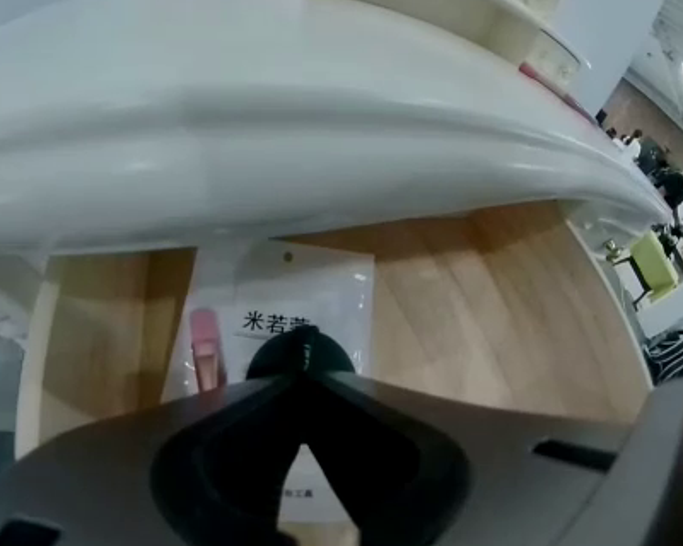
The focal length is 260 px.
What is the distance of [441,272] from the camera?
214mm

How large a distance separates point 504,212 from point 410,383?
178 millimetres

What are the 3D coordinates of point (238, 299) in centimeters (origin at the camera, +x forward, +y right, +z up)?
(14.1, -5.9, -1.6)

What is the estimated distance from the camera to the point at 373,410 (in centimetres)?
7.7

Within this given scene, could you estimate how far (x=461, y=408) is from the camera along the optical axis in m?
0.07

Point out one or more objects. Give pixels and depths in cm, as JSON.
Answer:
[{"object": "white packet", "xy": [303, 289], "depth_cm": 15.5}]

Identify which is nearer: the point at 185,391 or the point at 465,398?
the point at 185,391

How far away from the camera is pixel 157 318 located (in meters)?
0.12

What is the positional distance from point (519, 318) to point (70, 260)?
29.4cm

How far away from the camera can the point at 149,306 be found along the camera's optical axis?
0.12 meters

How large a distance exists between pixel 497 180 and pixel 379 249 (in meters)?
0.14

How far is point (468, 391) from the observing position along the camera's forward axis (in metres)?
0.17

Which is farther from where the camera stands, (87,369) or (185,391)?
(185,391)

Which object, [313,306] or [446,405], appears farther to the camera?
[313,306]

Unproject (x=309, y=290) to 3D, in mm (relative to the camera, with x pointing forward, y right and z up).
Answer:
(156, -19, -11)

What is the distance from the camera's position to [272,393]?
3.48 inches

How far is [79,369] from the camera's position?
59mm
